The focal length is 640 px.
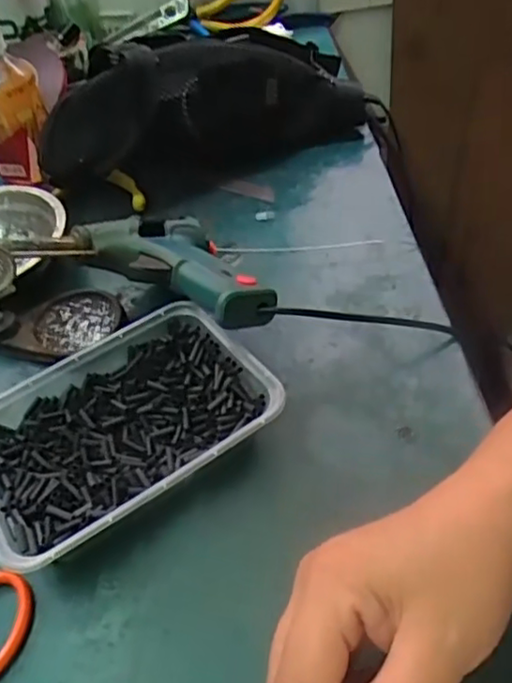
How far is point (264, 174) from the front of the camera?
541 mm

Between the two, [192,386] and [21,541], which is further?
[192,386]

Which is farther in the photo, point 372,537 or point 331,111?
point 331,111

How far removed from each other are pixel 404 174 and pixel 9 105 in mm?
519

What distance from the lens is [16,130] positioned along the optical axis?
0.53 metres

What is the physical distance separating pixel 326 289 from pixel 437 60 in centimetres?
46.5

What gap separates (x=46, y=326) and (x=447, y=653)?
0.34 meters

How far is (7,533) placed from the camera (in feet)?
1.03

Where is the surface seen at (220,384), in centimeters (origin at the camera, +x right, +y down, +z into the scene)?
(-2.1, 2.5, 37.3)

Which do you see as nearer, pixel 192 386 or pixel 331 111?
pixel 192 386

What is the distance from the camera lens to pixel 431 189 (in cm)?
87.5

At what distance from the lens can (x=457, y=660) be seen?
0.21 meters

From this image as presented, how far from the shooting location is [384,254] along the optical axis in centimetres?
46.5

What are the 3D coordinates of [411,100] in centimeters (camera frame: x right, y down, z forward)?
(20.0, -31.1, 82.1)

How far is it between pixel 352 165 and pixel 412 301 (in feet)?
0.56

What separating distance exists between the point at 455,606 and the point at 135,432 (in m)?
0.21

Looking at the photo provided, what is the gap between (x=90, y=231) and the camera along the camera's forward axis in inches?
16.79

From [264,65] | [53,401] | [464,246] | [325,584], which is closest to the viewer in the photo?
[325,584]

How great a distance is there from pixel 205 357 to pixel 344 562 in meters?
0.18

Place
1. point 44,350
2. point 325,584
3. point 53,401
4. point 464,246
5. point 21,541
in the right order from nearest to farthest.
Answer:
point 325,584 → point 21,541 → point 53,401 → point 44,350 → point 464,246

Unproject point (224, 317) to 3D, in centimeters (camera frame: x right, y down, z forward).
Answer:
(-1.9, -1.4, 37.4)

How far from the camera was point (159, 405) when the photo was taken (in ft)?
1.25

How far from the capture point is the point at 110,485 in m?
0.34
